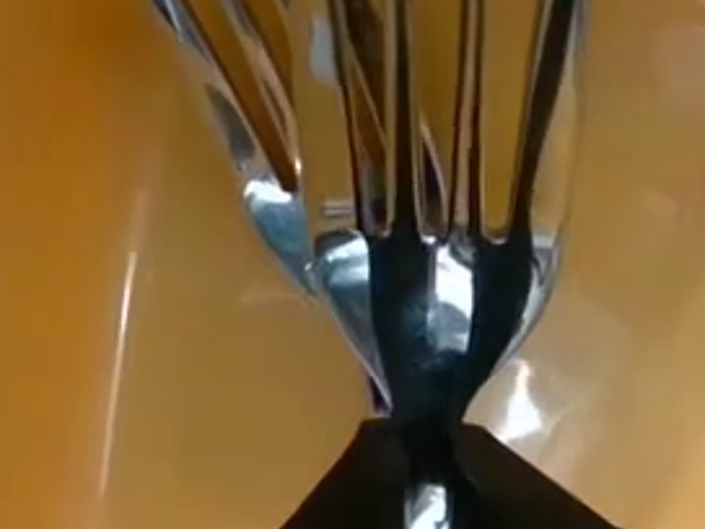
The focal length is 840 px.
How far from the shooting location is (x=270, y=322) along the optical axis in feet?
0.412

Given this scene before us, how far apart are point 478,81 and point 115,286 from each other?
62 mm

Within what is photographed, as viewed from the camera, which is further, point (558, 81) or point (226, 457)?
point (226, 457)

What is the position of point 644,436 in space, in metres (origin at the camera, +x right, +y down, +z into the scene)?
(0.044, 0.026, 0.125)

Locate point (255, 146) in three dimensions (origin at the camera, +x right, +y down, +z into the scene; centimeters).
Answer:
(-1.3, -1.5, 11.1)

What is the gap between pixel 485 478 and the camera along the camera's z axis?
0.279 ft

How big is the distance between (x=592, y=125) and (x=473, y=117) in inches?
0.74

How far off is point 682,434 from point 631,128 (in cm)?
4.8

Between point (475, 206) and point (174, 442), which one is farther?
point (174, 442)

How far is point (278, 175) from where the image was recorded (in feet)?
0.358

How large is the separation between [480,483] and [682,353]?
0.164ft

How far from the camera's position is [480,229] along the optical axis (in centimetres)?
9.9

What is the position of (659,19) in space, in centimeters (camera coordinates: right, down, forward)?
(3.6, -2.9, 10.1)

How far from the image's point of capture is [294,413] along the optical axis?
0.131 meters

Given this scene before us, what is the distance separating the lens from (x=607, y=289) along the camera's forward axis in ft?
0.382

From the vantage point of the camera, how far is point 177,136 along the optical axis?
0.385ft

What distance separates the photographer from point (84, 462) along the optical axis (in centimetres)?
13.4

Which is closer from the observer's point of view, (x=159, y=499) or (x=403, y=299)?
(x=403, y=299)

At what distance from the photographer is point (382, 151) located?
3.88 inches

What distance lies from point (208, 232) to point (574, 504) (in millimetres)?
66
